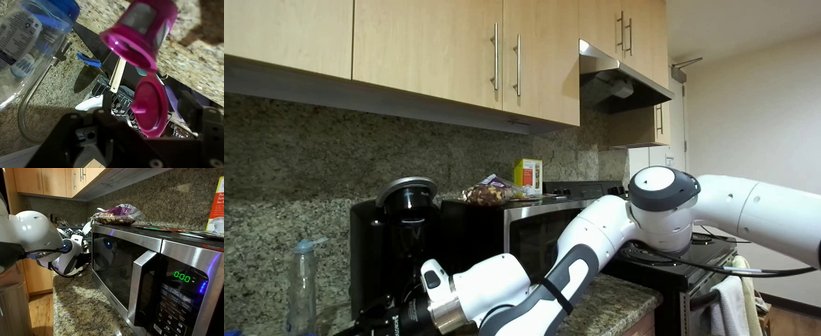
The range from the camera to the pink lidded cup seen at (148, 37) is 11 cm.
From the lens, pixel (129, 90) is about 77 cm away.
The camera sees pixel (176, 110) at a depth of 56 cm.
